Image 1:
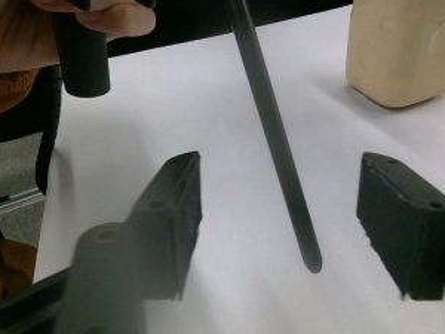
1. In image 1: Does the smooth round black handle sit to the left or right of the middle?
Left
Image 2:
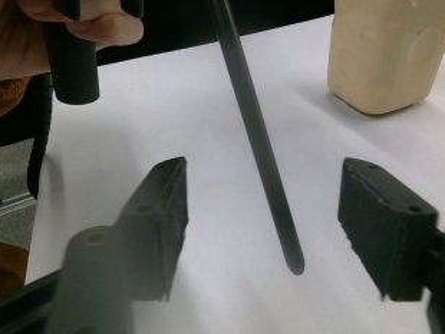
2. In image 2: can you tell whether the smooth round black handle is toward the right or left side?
Left
